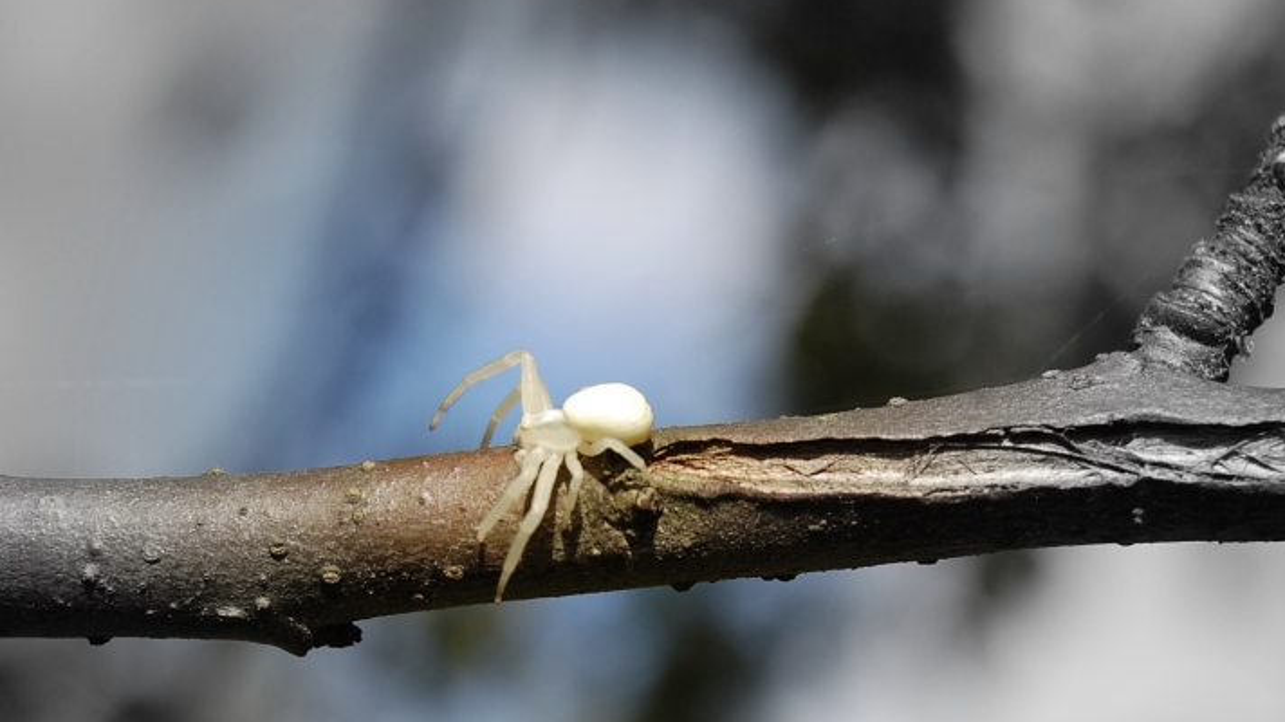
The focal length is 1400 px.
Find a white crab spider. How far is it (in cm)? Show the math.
Pixel: (553, 441)
Endpoints: (477, 540), (603, 385)
Size in pixels = √((603 − 477)² + (540 − 385)²) = 200 px
True size ≈ 1.1 cm
Depth = focal length × true size ÷ size in pixels = 1400 × 1.1 ÷ 200 = 7.7 cm
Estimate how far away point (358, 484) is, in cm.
7.7
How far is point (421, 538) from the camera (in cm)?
7.7
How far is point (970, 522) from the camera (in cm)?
7.6
